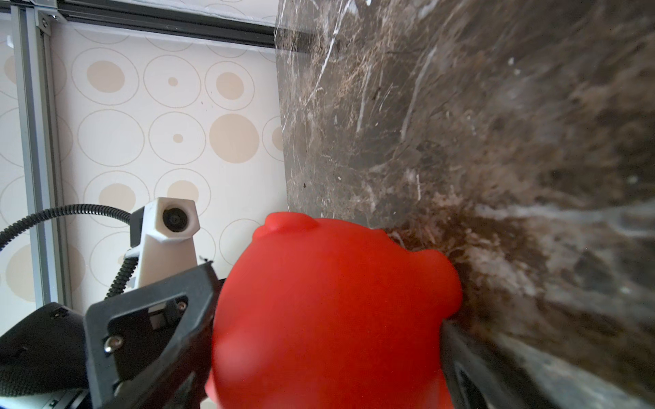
[request] Find which of the spot at (576, 250) and the spot at (123, 254) lies farther from the camera.
[reply] The spot at (123, 254)
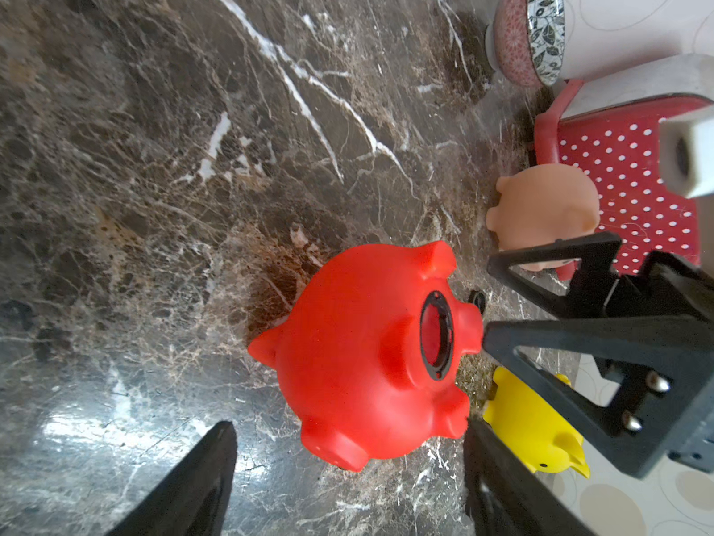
[request] Find which of the spot at (533, 503) and the spot at (680, 281) lies farther from the camera.
[reply] The spot at (680, 281)
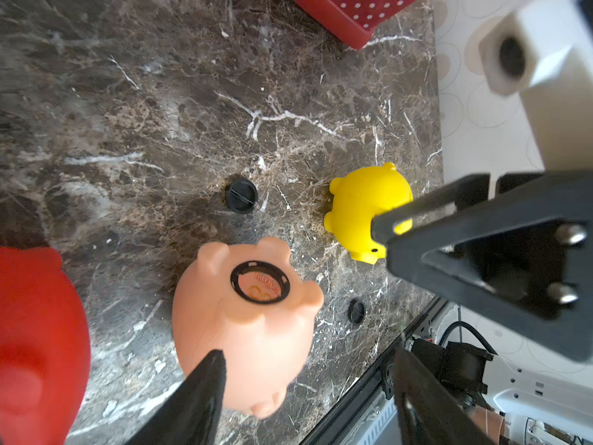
[request] Find which of the spot at (92, 310) and the spot at (402, 162) lies farther from the camera.
[reply] The spot at (402, 162)
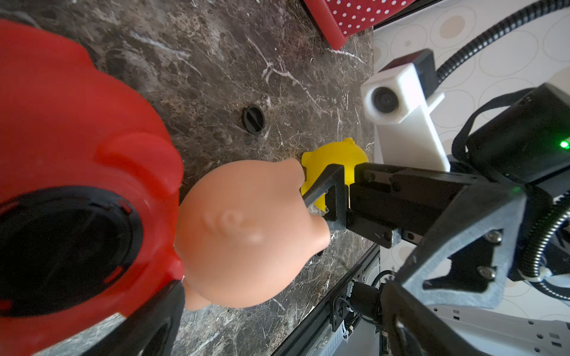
[request] Find which of the spot at (463, 25) and the spot at (220, 158) lies farther from the camera.
[reply] The spot at (463, 25)
